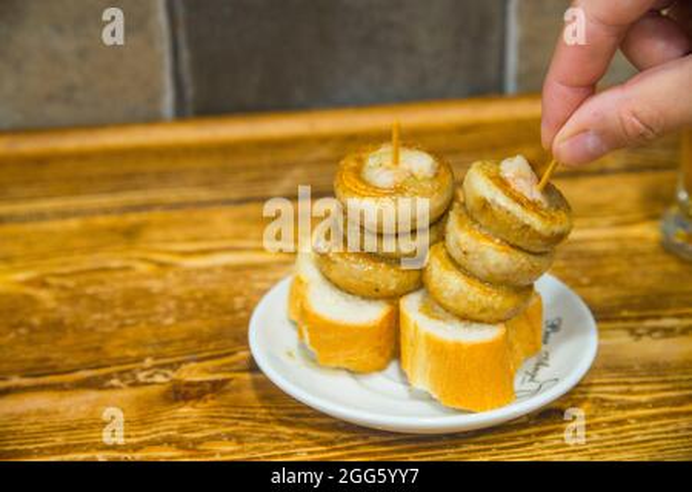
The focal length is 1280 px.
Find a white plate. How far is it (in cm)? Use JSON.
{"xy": [394, 386], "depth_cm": 55.9}
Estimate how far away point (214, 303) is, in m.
0.64
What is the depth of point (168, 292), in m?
0.66
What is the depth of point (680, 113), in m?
0.51
